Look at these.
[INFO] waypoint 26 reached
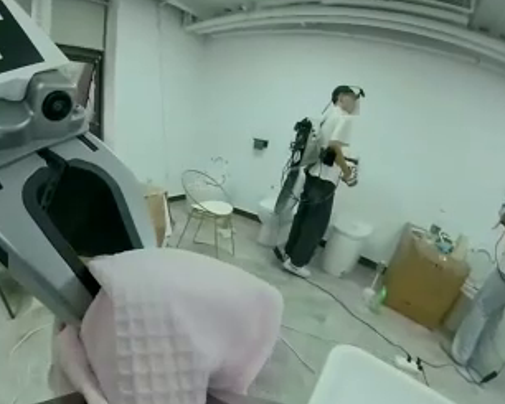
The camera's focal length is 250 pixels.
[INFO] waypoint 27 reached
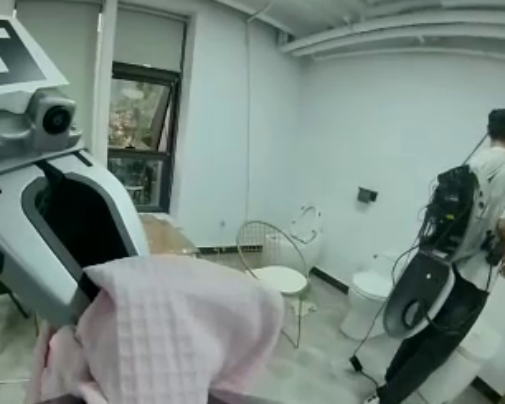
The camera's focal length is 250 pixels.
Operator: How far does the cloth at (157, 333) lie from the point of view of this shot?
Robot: 0.06 meters
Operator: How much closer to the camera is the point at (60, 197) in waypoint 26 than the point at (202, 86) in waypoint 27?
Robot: 2.42 meters
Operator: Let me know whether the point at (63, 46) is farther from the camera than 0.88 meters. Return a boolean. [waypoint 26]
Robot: true
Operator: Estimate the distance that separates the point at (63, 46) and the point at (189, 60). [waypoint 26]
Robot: 1.75 meters
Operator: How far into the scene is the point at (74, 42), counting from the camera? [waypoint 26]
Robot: 2.16 meters
